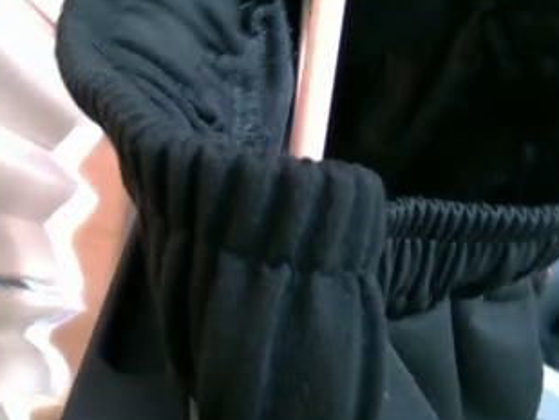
The z-distance from the camera to the spot at pixel (58,210) is 1.37 metres.
The distance between the lens and the spot at pixel (35,375) is 1.29 metres.
Relative to the camera, the spot at pixel (44,285) sits at a depth of 1.26 metres.
The camera is separated from the spot at pixel (4,361) by 1.16 metres.
The spot at pixel (6,241) has a depth from the camera of 1.13 metres.
The picture puts the spot at pixel (46,286) at a depth of 1.27 metres.
The camera sees the spot at pixel (49,198) at a depth of 1.29 metres.
